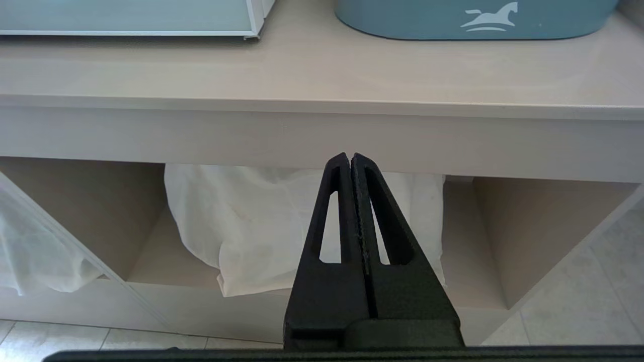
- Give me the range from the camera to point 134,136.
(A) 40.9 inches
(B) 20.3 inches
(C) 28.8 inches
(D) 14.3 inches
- D
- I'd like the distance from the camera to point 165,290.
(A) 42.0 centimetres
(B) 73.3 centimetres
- B
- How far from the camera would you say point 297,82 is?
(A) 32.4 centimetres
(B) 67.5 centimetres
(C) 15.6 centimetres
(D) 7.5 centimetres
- A
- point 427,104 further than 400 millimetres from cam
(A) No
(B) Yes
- A
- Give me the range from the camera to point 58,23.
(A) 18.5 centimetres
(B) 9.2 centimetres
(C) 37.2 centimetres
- C
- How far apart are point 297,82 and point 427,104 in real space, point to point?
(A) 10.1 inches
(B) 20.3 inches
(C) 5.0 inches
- C
